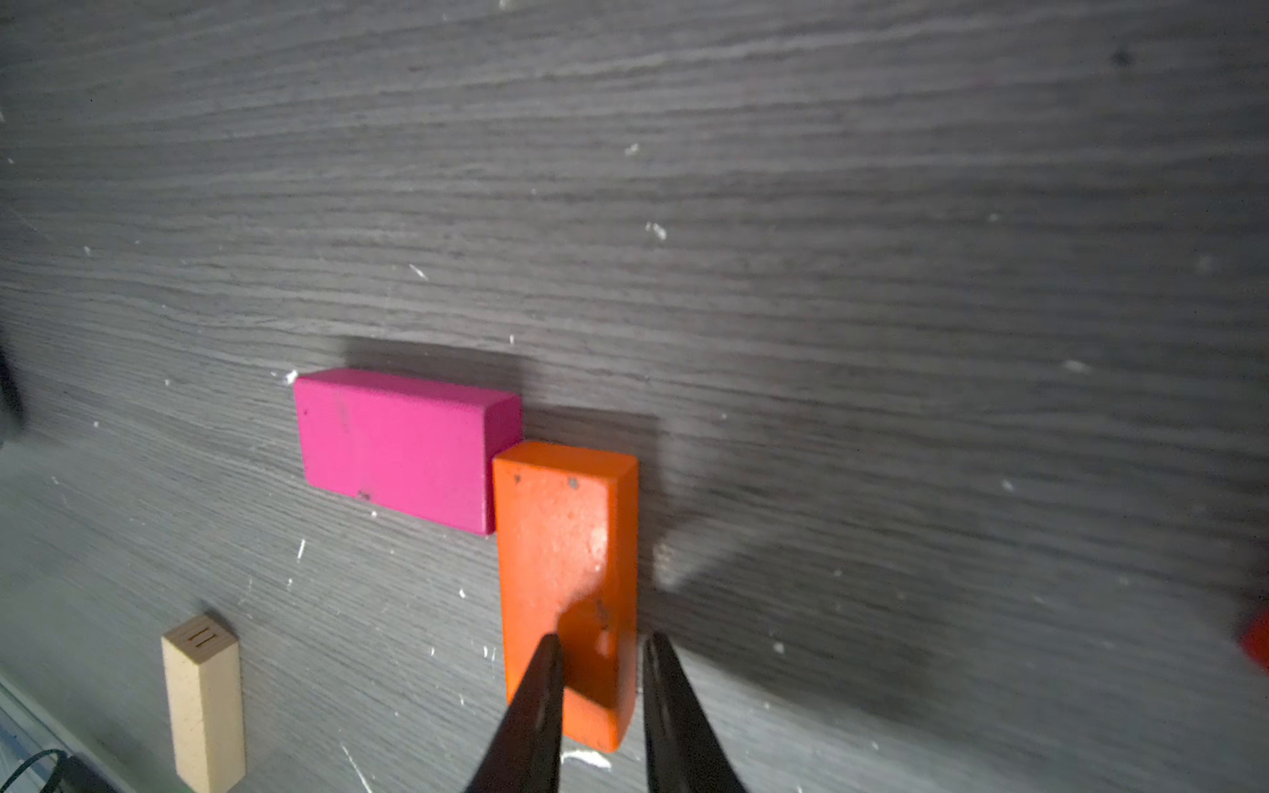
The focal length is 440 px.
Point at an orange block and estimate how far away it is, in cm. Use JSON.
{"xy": [566, 491], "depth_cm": 8.6}
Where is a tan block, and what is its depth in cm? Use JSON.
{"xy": [200, 648], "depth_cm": 17.5}
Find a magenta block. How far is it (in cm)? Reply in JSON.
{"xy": [403, 441], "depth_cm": 10.1}
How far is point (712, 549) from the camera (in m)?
0.09
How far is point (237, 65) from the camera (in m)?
0.12
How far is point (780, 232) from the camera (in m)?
0.08
